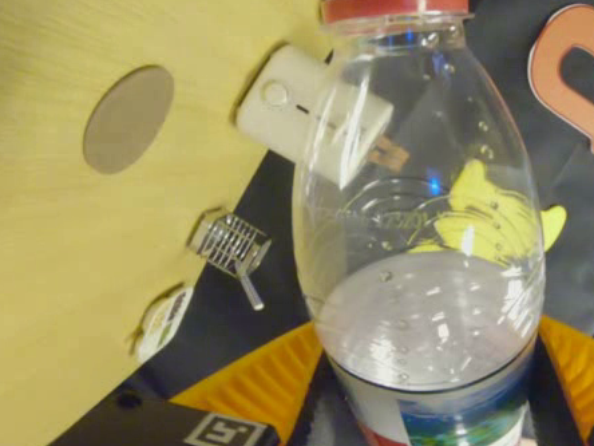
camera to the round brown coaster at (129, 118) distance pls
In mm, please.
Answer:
388 mm or so.
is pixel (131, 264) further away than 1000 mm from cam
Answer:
No
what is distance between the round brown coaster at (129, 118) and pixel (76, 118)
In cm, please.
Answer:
6.7 cm
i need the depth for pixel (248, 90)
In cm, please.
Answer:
Close to 55.3 cm.
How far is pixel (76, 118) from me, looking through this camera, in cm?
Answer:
Around 32.7 cm.
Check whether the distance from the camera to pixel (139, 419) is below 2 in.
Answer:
No
